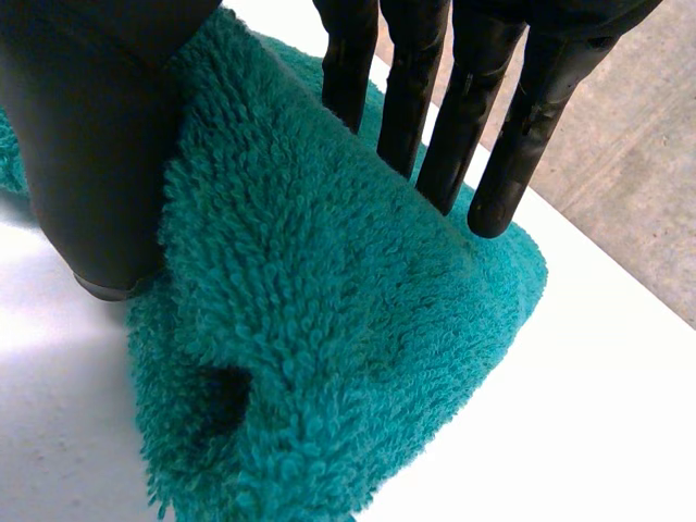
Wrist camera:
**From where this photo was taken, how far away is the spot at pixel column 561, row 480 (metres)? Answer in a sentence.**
In camera coordinates, the spot at pixel column 561, row 480 has a depth of 0.153 metres.

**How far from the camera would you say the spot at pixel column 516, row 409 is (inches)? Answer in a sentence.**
Measured from the camera, the spot at pixel column 516, row 409 is 6.7 inches away.

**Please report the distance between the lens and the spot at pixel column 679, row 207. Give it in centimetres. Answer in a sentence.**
From the viewpoint of this photo, the spot at pixel column 679, row 207 is 53.4 centimetres away.

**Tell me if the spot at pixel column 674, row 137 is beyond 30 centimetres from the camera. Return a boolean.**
True

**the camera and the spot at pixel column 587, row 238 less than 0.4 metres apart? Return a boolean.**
False

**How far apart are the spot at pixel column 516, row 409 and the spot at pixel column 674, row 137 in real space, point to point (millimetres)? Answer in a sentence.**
The segment joining the spot at pixel column 516, row 409 and the spot at pixel column 674, row 137 has a length of 546 millimetres.

